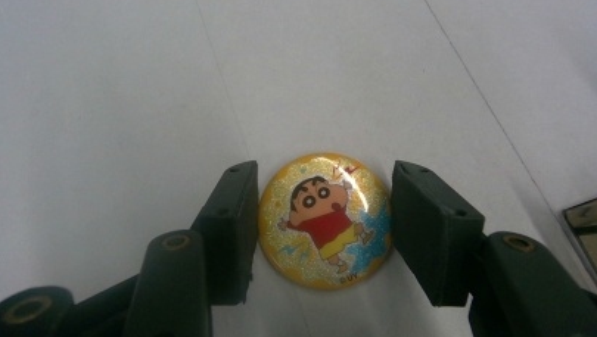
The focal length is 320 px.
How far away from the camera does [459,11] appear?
0.133 metres

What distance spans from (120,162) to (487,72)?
0.466 feet

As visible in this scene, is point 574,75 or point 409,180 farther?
point 574,75

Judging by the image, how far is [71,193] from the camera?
11.0cm

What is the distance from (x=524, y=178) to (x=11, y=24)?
0.680ft

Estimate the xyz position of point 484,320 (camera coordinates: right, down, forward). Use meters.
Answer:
(0.037, 0.031, 0.064)

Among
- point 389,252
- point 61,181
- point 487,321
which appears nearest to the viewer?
point 487,321

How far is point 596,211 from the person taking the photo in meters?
0.100

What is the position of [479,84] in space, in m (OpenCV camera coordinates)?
(0.070, -0.032, 0.123)

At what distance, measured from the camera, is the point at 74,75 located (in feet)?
0.405

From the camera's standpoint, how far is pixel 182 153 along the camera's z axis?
0.376 ft

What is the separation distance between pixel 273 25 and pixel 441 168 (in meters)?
0.086

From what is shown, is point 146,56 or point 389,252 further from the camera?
point 146,56

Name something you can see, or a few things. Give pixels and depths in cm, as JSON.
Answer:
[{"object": "round cartoon badge", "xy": [325, 218], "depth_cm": 8.8}]

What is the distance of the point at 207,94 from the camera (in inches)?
4.78

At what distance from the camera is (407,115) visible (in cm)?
11.9

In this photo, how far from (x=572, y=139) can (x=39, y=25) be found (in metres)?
0.212

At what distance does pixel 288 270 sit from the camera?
0.322ft
